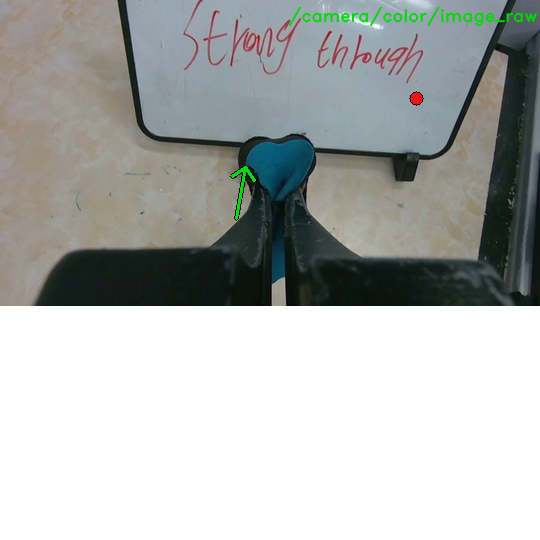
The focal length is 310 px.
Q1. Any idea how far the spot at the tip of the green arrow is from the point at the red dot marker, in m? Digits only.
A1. 0.201

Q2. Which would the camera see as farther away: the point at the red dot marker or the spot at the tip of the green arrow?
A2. point at the red dot marker

